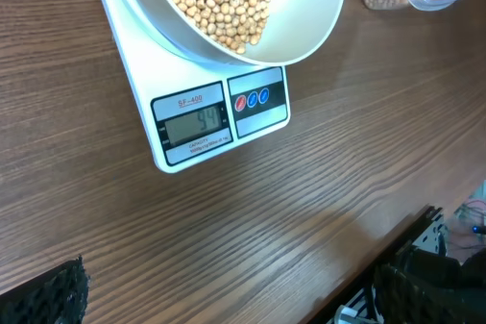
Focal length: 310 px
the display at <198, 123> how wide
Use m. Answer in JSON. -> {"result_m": 0.021}
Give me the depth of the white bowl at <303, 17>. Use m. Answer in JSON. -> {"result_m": 0.242}
